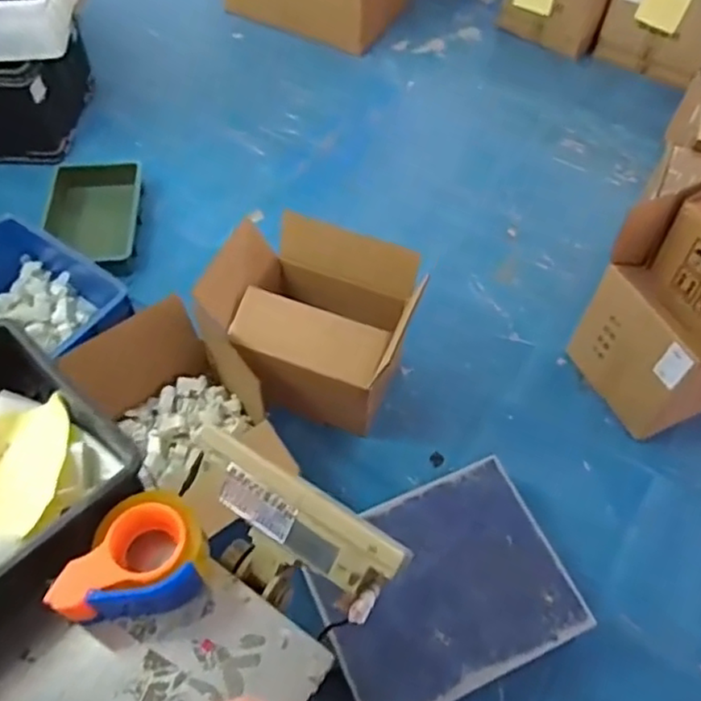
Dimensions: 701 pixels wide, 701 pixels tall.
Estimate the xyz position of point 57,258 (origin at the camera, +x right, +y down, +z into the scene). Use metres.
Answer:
(-0.748, -0.236, 1.649)

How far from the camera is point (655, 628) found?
4.838 ft

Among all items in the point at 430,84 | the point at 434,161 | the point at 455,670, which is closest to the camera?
the point at 455,670

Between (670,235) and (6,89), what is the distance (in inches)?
76.82

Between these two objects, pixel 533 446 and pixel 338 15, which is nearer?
pixel 533 446

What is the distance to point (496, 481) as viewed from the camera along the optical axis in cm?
141.7

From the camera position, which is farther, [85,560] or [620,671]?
[620,671]

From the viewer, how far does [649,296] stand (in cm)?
156.8

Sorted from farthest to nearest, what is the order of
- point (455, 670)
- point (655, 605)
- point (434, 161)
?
1. point (434, 161)
2. point (655, 605)
3. point (455, 670)

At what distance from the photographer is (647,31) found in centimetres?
237.8

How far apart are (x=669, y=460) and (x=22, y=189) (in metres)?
2.03

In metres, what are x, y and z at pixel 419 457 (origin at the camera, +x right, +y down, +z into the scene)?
(0.172, 0.267, 1.619)

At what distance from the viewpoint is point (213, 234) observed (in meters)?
2.05

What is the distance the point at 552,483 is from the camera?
1591 millimetres

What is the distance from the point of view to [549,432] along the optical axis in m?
1.63

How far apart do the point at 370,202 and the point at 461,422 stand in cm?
86.1

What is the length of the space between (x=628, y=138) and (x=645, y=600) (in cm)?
175.1

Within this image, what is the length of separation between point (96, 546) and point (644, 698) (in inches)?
47.87

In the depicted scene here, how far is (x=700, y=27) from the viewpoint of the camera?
2.27 metres

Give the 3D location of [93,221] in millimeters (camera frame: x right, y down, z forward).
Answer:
(-797, -398, 1996)

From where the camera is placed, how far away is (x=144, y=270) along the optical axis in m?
1.99

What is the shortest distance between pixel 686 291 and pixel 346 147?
1216 millimetres

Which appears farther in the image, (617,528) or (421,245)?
(421,245)
